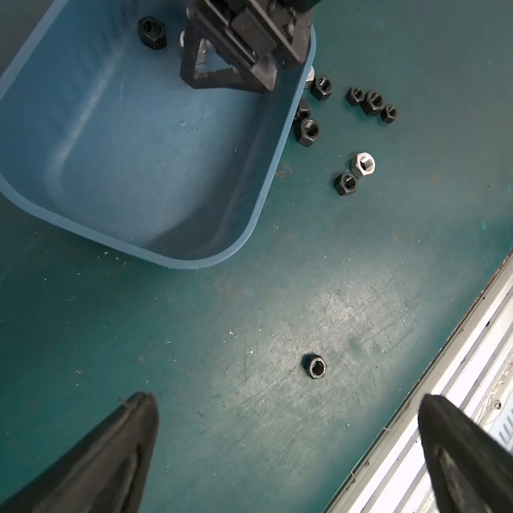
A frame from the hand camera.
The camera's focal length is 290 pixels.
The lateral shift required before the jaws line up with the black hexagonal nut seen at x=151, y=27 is 11.9 centimetres to the left.
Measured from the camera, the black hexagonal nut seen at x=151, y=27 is 25.1 centimetres away.
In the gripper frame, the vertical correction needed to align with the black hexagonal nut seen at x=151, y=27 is 13.6 centimetres up.
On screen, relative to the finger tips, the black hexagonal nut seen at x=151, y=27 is higher.
